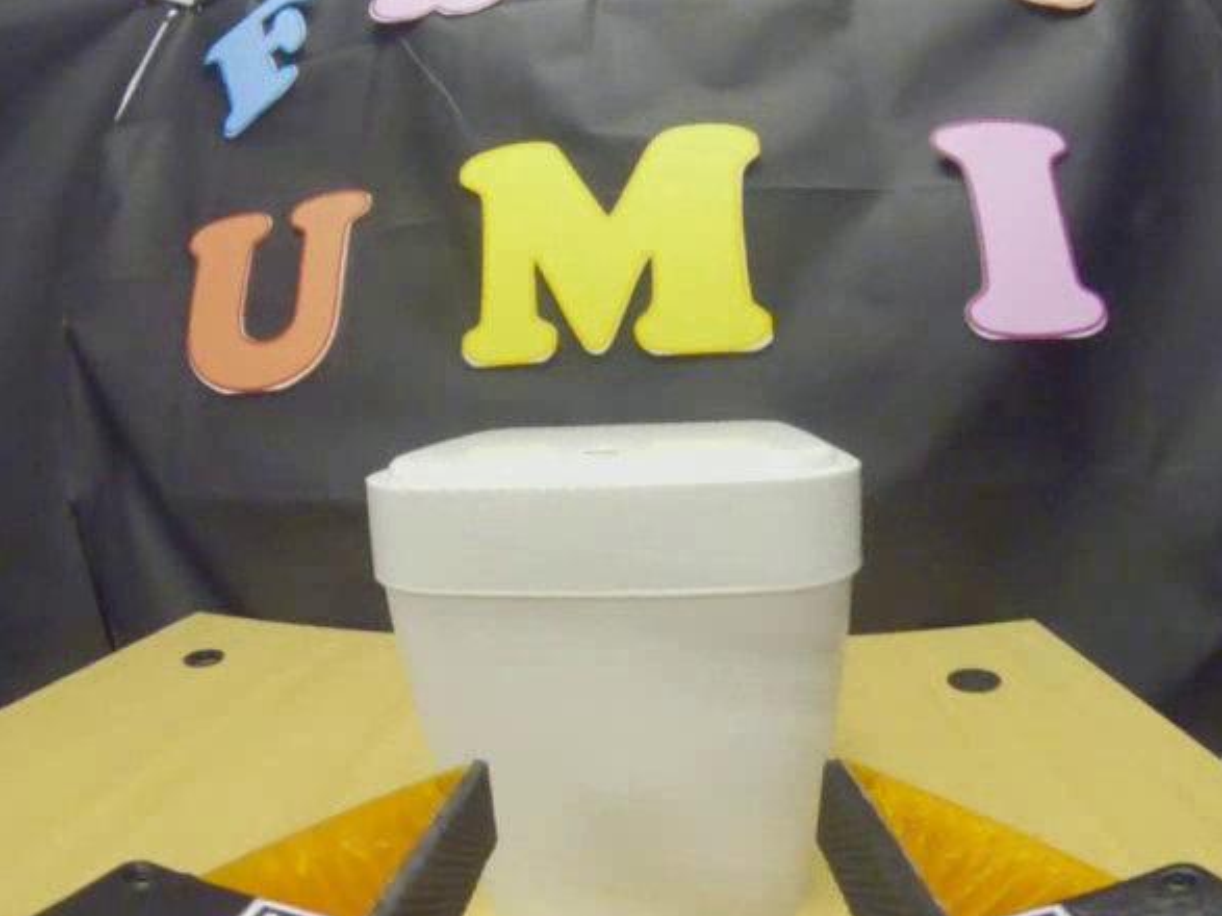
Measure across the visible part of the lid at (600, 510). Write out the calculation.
Physical size ≈ 18.4 cm
Edges: (370, 518), (859, 502)
Apparent size = √((859 − 370)² + (518 − 502)²) = 489 px
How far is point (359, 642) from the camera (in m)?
0.723
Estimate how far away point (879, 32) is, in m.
0.615
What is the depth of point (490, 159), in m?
0.691
